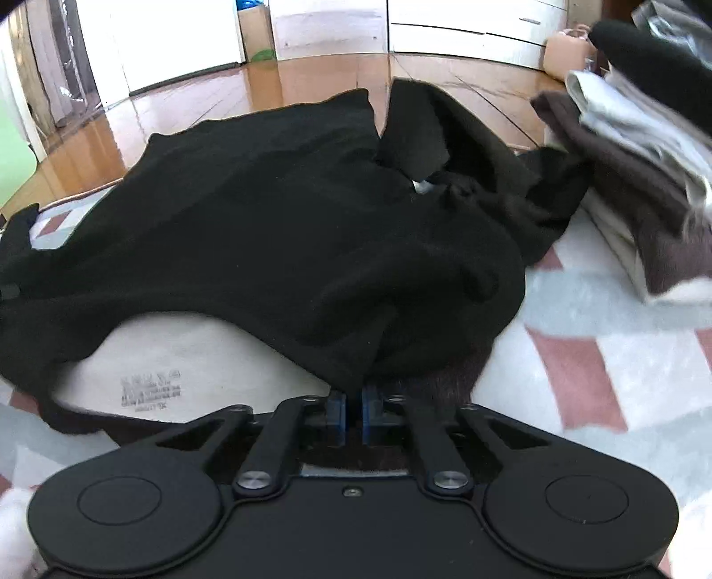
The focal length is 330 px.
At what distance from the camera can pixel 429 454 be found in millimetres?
64

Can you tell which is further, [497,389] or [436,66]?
[436,66]

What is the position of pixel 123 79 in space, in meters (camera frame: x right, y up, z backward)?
(-1.123, 1.123, -1.061)

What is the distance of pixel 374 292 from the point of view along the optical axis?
7.05 inches

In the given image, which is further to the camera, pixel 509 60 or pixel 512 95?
pixel 509 60

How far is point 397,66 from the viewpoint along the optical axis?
0.74m

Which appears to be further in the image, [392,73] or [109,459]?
[392,73]

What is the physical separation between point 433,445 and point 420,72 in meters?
0.90

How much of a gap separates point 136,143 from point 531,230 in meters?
0.77

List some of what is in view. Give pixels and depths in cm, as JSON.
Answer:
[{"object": "checked rug", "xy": [592, 356], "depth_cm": 17.5}]

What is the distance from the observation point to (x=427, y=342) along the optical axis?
170 mm

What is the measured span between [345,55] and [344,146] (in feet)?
2.98

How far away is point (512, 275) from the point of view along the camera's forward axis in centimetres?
18.6

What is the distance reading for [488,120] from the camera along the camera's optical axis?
45.2 centimetres

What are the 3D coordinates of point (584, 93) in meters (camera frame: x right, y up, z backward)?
(0.235, 0.208, -0.209)

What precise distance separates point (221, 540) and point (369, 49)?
1.32 meters

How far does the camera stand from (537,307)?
0.20 m

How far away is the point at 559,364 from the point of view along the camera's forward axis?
176mm
